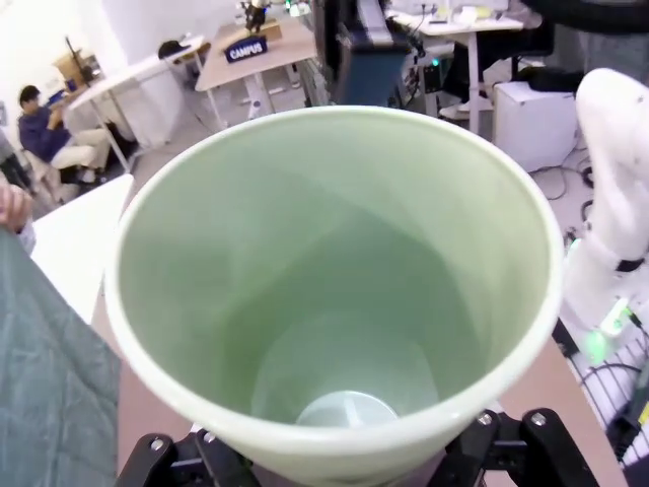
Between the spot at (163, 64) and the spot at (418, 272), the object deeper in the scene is the spot at (163, 64).
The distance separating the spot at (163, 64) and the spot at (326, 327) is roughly 319.1cm.
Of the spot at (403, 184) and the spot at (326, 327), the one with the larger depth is the spot at (326, 327).
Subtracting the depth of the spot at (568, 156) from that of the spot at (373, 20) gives -187.4cm.
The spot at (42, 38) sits 269.6cm from the camera.
